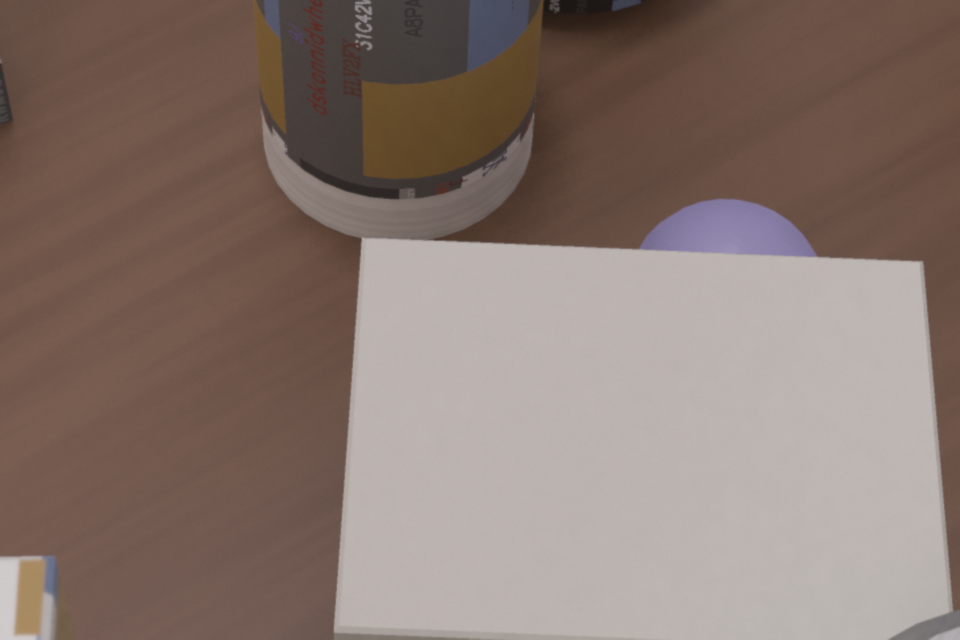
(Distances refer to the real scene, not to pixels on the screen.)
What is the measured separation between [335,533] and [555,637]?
97 mm

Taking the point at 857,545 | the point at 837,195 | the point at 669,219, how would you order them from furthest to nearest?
1. the point at 837,195
2. the point at 669,219
3. the point at 857,545

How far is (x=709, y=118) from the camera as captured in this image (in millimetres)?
525

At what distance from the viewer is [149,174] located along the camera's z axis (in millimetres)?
512

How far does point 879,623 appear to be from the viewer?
380mm

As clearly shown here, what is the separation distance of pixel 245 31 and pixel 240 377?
90 millimetres

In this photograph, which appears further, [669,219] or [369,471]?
[669,219]

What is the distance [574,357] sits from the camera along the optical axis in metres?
0.406

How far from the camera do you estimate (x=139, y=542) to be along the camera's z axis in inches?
18.24

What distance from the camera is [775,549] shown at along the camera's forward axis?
387 millimetres

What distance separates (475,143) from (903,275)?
10.3 cm

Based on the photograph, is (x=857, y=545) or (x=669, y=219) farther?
(x=669, y=219)

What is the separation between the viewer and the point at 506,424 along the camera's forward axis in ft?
1.306

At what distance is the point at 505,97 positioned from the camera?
480 millimetres

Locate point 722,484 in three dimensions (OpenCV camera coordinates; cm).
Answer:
(3.9, 2.7, 39.3)

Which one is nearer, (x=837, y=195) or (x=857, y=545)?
(x=857, y=545)

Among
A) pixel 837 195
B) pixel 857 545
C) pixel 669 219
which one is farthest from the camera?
pixel 837 195

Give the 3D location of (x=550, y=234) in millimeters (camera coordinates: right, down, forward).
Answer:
(15, -18, 506)

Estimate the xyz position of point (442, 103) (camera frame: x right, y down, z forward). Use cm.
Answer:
(-0.7, -4.2, 46.8)

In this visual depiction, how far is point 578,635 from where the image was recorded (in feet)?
1.238

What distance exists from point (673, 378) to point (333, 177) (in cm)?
11.3

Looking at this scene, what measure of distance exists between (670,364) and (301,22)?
0.104 m

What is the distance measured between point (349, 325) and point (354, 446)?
99 mm
